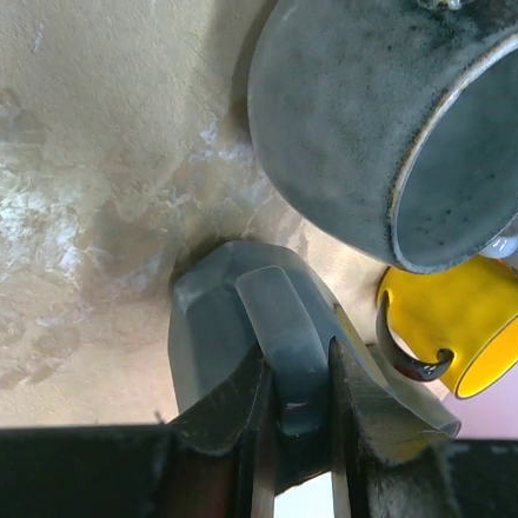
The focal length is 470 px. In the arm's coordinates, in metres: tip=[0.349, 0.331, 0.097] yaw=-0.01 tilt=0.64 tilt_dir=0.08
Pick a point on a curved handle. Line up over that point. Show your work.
Curved handle: at (420, 371)
Spot straight below the gripper: (189, 216)
Offset right in the picture ~ 0.085 m
Offset up in the picture ~ -0.101 m
Picture right, in the arm's axes = (cos(yaw), sin(yaw)) = (cos(-0.01), sin(-0.01)) = (1.000, -0.010)
Picture up, in the arm's axes = (-sin(yaw), cos(yaw)) = (0.010, 1.000)
Move = offset right * picture right + offset up * picture up = 0.085 * (1.000, -0.010) + (-0.101) * (0.010, 1.000) = (0.084, -0.102) m
Target = tip + move = (0.349, 0.331) + (0.084, -0.102) = (0.433, 0.229) m
Length of the move = sqrt(0.084**2 + (-0.102)**2) = 0.132 m
Lined up before the move (within 0.02 m)? 0.132 >= 0.02, so no
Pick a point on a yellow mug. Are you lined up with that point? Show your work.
Yellow mug: at (470, 317)
Spot straight below the gripper: (189, 216)
Offset right in the picture ~ 0.127 m
Offset up in the picture ~ -0.087 m
Picture right, in the arm's axes = (cos(yaw), sin(yaw)) = (cos(-0.01), sin(-0.01)) = (1.000, -0.010)
Picture up, in the arm's axes = (-sin(yaw), cos(yaw)) = (0.010, 1.000)
Move = offset right * picture right + offset up * picture up = 0.127 * (1.000, -0.010) + (-0.087) * (0.010, 1.000) = (0.126, -0.088) m
Target = tip + move = (0.349, 0.331) + (0.126, -0.088) = (0.475, 0.243) m
Length of the move = sqrt(0.126**2 + (-0.088)**2) = 0.154 m
Lined up (within 0.02 m)? 0.154 >= 0.02, so no
